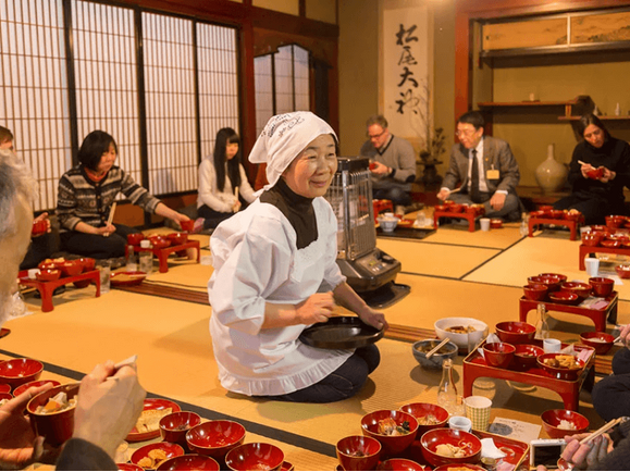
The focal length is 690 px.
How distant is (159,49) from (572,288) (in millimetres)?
5119

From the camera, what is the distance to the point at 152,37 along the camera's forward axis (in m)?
7.04

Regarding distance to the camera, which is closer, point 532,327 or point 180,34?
point 532,327

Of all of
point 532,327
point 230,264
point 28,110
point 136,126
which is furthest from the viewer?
point 136,126

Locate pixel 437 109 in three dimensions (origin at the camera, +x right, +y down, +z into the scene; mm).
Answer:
(1600, -1650, 9001)

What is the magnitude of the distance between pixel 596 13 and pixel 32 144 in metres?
6.06

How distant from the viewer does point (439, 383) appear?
295cm

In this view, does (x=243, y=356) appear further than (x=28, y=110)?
No

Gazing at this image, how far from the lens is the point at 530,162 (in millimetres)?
8630

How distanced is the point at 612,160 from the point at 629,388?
15.4 ft

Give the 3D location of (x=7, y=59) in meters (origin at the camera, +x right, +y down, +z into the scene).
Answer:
(-2.54, -1.46, 5.67)

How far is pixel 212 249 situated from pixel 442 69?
6.88 metres

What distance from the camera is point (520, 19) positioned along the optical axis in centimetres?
814

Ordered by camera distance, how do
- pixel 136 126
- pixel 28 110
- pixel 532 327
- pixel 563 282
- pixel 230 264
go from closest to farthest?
pixel 230 264 < pixel 532 327 < pixel 563 282 < pixel 28 110 < pixel 136 126

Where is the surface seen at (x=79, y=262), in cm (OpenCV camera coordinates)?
(-147, 17, 431)

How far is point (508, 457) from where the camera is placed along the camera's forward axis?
2.12 m

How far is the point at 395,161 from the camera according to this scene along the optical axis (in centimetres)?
738

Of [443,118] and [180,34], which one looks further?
[443,118]

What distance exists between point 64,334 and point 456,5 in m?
6.48

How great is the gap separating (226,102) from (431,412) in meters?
6.37

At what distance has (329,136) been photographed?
2714 millimetres

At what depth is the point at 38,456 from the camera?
1551mm

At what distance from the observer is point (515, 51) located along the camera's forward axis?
8.12 meters
